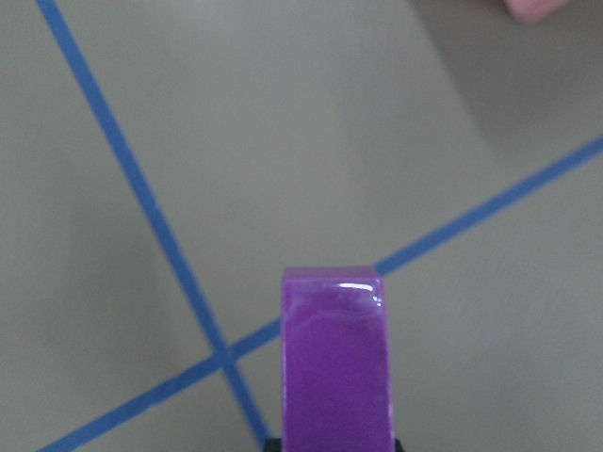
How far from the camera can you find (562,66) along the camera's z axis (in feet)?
0.961

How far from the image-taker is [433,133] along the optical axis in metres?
0.282

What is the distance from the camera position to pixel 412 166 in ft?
0.918

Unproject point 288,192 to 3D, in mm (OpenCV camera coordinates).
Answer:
(-8, -22, 271)

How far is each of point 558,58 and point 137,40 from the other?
273 mm

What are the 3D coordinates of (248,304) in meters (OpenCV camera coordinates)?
(-0.033, 0.046, 0.266)

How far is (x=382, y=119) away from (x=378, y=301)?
0.189m

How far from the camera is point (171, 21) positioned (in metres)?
0.269

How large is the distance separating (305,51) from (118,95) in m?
0.118

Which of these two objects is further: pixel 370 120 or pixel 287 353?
pixel 370 120

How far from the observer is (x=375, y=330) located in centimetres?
11.4

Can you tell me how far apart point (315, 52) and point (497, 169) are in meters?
0.140

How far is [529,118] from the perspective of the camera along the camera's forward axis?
289 millimetres

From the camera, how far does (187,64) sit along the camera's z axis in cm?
26.9

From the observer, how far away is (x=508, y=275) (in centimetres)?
28.2

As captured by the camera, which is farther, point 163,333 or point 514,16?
point 514,16

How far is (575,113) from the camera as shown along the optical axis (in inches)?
11.51

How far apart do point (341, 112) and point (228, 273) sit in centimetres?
12.3

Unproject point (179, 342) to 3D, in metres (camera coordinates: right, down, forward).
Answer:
(-0.073, 0.068, 0.261)

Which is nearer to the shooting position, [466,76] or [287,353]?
[287,353]

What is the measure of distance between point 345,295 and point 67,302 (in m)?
0.206

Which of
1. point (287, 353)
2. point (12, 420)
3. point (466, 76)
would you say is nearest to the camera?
point (287, 353)

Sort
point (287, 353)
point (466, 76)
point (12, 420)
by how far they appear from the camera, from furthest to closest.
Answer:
point (466, 76), point (12, 420), point (287, 353)
